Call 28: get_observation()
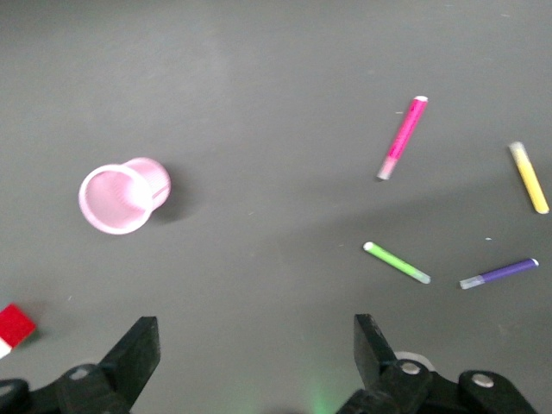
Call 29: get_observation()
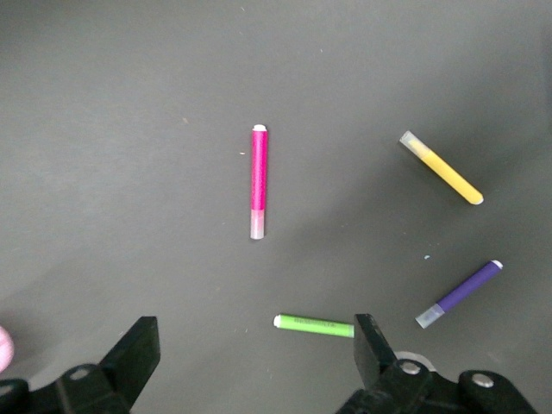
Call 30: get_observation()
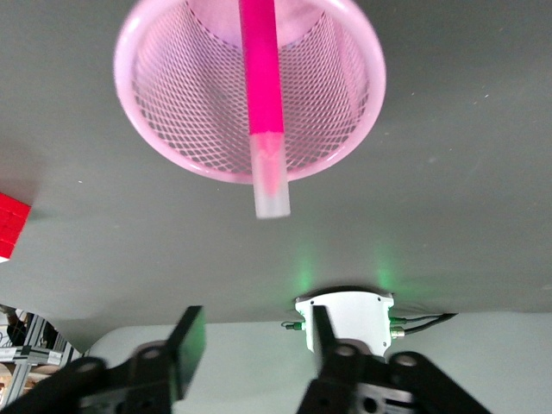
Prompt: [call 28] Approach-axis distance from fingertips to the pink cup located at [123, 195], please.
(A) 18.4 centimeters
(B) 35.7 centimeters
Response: (B) 35.7 centimeters

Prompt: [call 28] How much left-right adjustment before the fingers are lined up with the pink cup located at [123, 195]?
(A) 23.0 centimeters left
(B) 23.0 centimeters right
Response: (A) 23.0 centimeters left

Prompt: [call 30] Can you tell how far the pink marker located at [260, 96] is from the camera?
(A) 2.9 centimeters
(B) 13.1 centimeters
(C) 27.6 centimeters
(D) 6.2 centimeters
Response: (B) 13.1 centimeters

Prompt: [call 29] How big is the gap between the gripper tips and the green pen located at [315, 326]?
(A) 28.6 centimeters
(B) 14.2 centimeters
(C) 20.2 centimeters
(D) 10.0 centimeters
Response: (A) 28.6 centimeters

